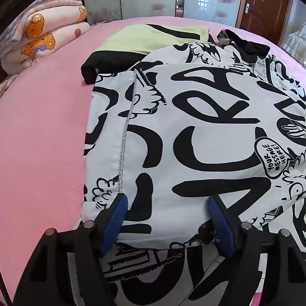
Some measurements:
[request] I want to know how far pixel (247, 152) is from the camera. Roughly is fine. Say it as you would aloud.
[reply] Five inches
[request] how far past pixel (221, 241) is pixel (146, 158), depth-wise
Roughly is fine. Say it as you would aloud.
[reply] Two inches
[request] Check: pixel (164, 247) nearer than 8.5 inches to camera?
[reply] Yes
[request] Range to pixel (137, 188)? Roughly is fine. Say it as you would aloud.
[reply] Five inches
